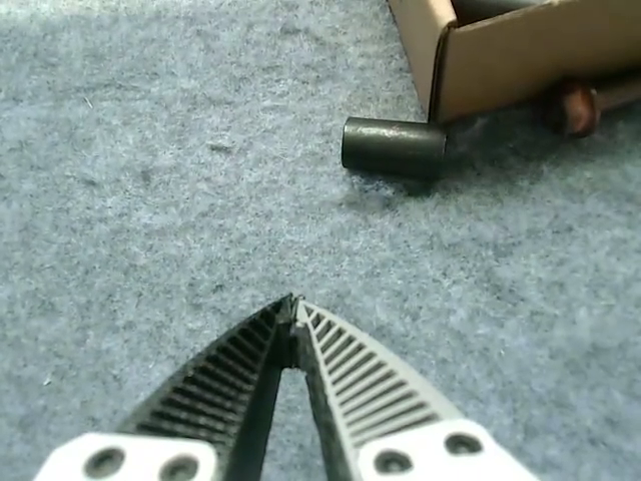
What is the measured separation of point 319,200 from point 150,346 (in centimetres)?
8.0

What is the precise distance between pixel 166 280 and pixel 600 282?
0.481 ft

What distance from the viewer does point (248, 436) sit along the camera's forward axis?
0.089 metres

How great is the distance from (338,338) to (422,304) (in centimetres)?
4.8

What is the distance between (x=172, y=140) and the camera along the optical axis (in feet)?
0.599

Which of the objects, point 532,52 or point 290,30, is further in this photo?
point 290,30

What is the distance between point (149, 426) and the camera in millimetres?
82

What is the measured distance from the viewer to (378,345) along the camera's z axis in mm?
107

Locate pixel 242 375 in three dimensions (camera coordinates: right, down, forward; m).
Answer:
(-0.017, 0.029, 0.098)

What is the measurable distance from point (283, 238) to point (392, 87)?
0.230 ft

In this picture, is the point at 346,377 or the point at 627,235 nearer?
the point at 346,377

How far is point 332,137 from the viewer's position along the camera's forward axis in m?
0.170

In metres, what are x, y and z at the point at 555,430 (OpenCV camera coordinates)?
(0.069, 0.056, 0.134)

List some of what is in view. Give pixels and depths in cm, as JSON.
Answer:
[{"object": "grey-blue worktop", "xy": [151, 181], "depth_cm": 18.0}, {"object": "short black cylindrical sleeve", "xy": [393, 147], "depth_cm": 14.9}]

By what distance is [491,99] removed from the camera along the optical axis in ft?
0.500

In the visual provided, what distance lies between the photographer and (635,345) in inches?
5.32

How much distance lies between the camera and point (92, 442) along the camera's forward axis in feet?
0.246

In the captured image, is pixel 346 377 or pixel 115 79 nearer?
pixel 346 377
